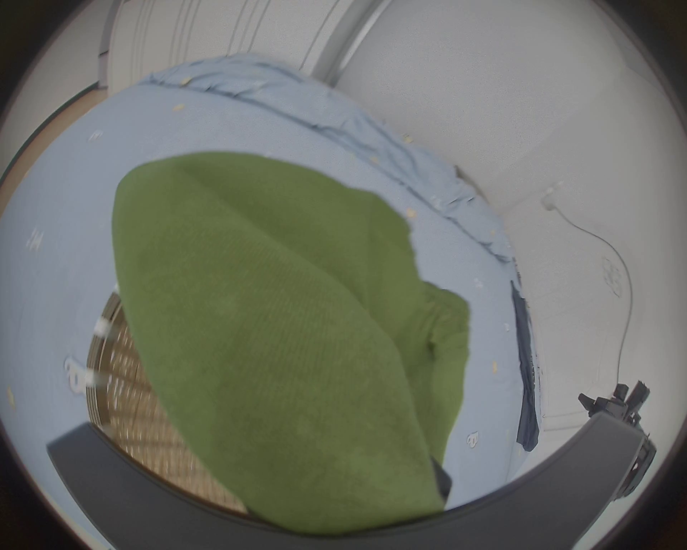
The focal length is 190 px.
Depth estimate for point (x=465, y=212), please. That's 0.583 m.
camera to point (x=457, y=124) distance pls Roughly 1.003 m from the viewpoint.
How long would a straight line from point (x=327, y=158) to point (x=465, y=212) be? Roughly 0.527 m.
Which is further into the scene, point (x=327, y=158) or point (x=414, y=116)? Point (x=414, y=116) is more distant.
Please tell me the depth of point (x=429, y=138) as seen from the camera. Roughly 1.155 m from the viewpoint.
